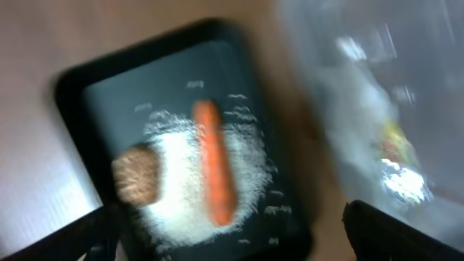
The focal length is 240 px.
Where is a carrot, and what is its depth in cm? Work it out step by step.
Pixel: (214, 163)
Edge pixels: (204, 100), (225, 225)
Size in the image = √((225 − 204)² + (225 − 100)²) = 127 px
Real size ≈ 13.4 cm
Depth = focal length × real size / size in the image = 240 × 13.4 / 127 = 25.3 cm
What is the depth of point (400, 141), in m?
0.27
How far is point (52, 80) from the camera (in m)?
0.25
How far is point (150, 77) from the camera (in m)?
0.25
